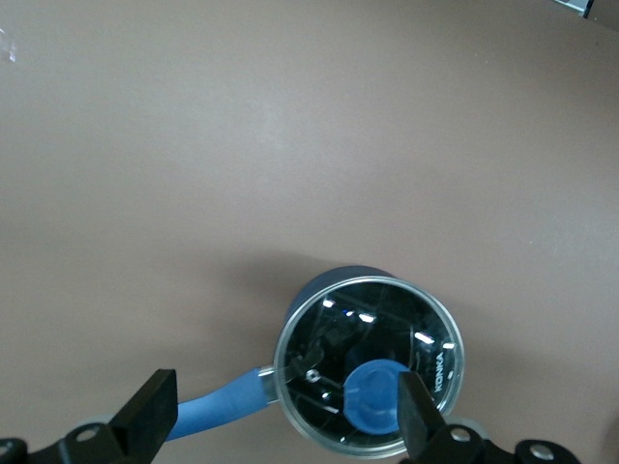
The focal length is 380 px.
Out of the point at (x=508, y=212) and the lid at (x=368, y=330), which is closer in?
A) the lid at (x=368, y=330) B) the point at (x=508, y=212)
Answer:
A)
